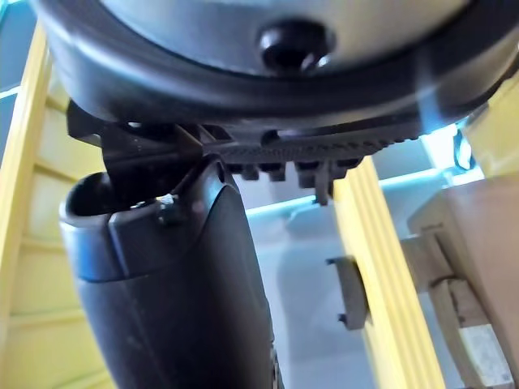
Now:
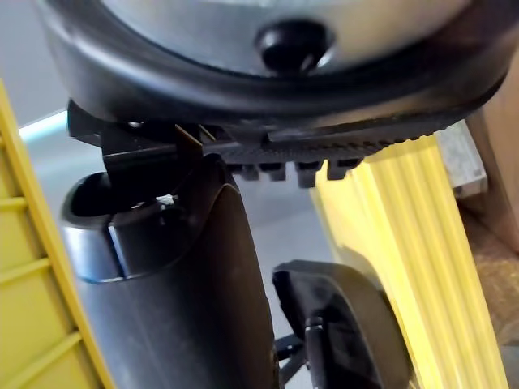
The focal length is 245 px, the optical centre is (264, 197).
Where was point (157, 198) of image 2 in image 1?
on the gripper
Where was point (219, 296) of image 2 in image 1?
on the gripper
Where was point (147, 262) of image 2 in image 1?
on the gripper
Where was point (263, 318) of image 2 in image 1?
on the gripper
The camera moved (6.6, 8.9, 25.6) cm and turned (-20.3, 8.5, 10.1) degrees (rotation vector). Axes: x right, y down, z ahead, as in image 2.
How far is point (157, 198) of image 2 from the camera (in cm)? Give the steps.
Same point in image 1: it moves with the camera, so can't triangulate
Depth ≈ 5.7 cm
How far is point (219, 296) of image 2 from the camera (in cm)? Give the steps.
Same point in image 1: it moves with the camera, so can't triangulate
Depth ≈ 6.7 cm
